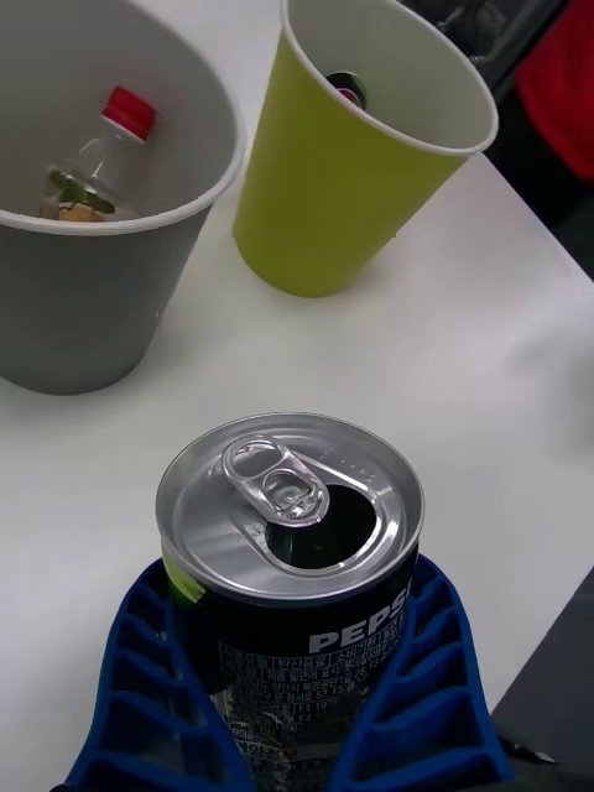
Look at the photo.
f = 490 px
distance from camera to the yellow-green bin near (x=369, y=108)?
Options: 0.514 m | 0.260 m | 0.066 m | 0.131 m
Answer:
0.514 m
